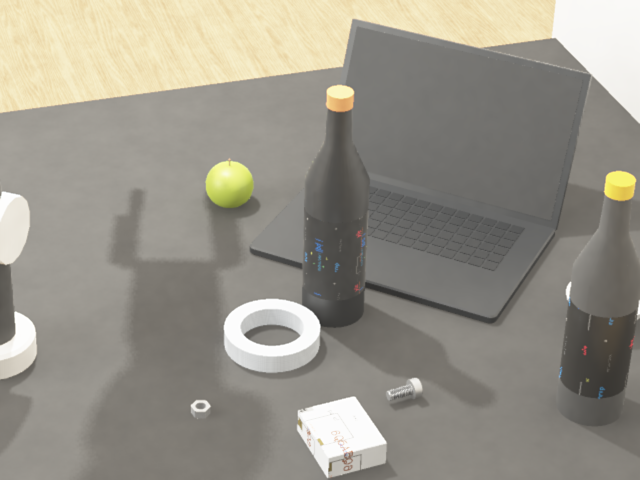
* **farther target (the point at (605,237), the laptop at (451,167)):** laptop at (451,167)
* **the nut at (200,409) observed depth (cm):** 194
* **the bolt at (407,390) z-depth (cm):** 196
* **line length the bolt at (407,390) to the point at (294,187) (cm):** 48
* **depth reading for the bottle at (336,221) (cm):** 200
